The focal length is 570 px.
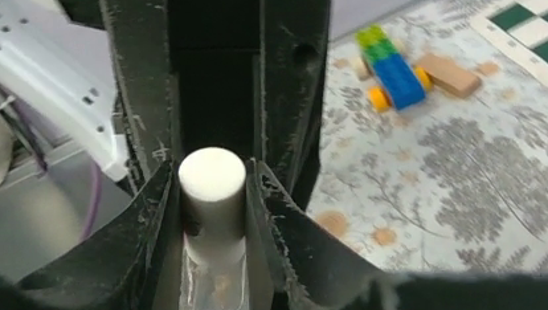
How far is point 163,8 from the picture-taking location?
158mm

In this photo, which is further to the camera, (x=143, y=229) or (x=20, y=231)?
(x=20, y=231)

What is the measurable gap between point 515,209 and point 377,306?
1.660ft

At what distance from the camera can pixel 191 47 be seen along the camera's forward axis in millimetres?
186

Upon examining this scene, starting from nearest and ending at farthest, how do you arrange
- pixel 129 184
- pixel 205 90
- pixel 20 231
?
pixel 205 90 → pixel 129 184 → pixel 20 231

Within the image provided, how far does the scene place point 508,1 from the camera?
0.665 meters

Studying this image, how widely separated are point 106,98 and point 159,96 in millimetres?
342

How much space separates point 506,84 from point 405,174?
140 mm

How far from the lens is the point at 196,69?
0.191m

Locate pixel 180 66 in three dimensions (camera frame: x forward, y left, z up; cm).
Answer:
(19.0, 3.2, 3.0)

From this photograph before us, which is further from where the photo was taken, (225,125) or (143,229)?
(225,125)

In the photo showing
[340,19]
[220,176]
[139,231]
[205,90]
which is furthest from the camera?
[340,19]

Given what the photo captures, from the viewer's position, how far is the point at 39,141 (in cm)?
84.2

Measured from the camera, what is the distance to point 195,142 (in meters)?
0.208

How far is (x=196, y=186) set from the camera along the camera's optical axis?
127 millimetres

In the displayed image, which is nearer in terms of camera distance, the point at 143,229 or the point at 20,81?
the point at 143,229

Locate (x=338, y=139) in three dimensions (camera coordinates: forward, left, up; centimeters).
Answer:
(63.2, -6.8, 1.8)

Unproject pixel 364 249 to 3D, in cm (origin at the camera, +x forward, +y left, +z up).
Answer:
(53.2, -7.9, -8.3)

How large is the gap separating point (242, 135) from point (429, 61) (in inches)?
18.60

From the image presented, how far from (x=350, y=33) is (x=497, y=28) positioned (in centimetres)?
19.0

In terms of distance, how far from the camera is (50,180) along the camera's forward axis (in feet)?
2.633

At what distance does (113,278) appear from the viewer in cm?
7.3
